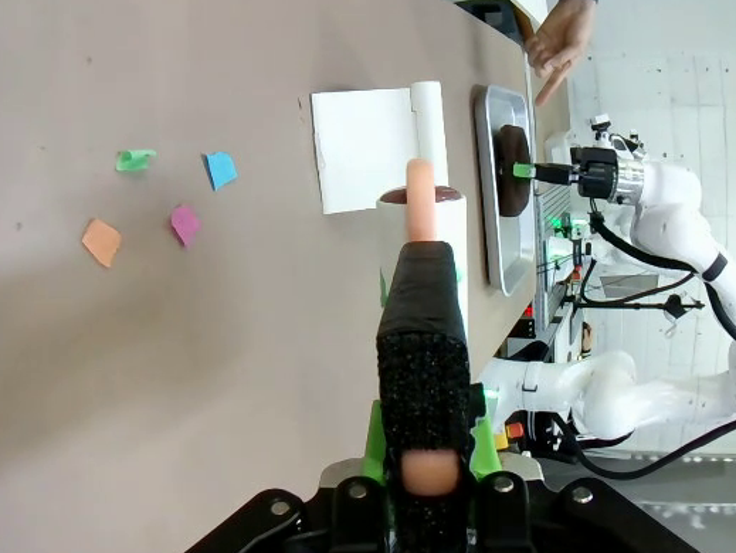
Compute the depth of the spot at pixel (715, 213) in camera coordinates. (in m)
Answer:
Approx. 3.157 meters.
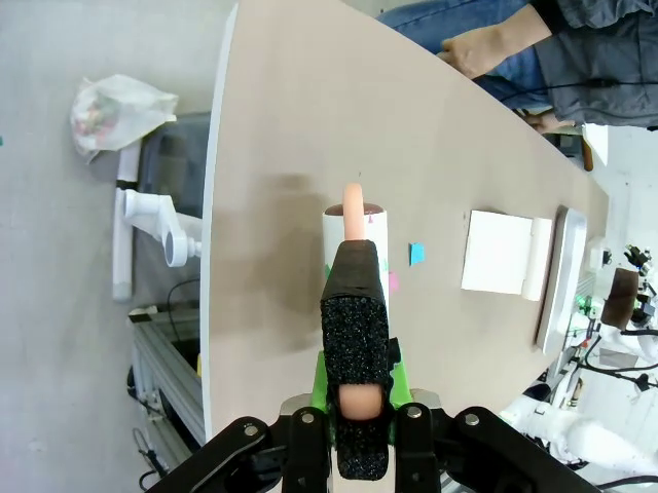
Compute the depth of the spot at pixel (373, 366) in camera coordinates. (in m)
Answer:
Approx. 0.116 meters.
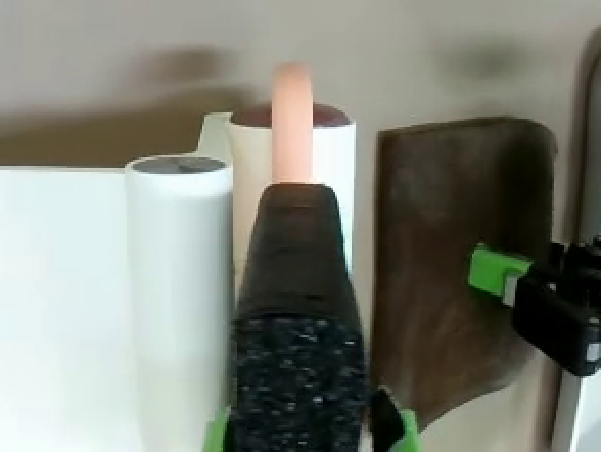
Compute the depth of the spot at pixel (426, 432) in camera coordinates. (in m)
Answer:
Approx. 0.420 meters.
